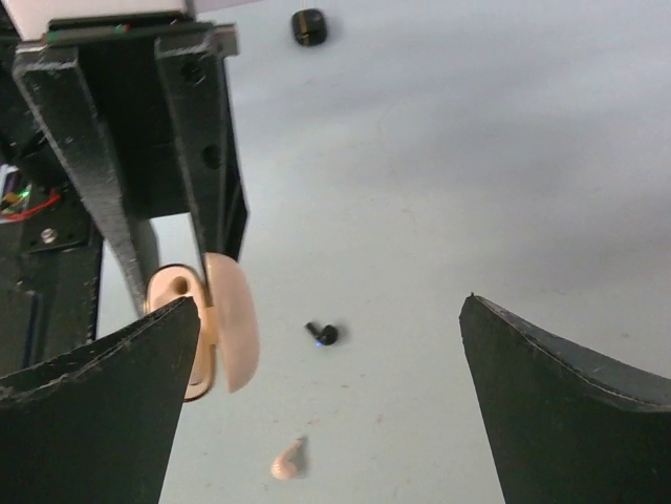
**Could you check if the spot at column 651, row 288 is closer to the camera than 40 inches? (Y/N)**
Y

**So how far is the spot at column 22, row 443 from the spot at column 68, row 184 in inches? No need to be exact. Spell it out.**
Nineteen inches

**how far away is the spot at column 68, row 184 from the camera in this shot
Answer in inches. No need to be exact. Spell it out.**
Nineteen inches

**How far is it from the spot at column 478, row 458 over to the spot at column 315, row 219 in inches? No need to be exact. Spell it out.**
Ten inches

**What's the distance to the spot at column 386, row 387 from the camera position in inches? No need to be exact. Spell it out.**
Fourteen inches

